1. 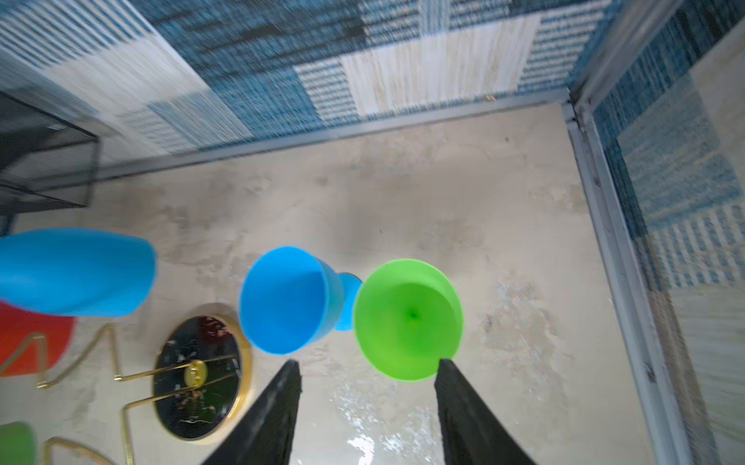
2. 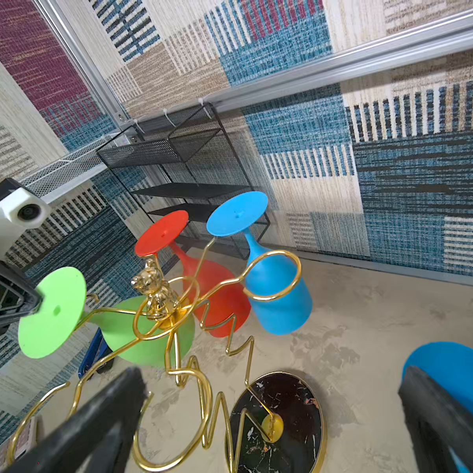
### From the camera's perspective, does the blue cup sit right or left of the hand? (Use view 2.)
Right

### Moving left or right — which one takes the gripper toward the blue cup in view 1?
Left

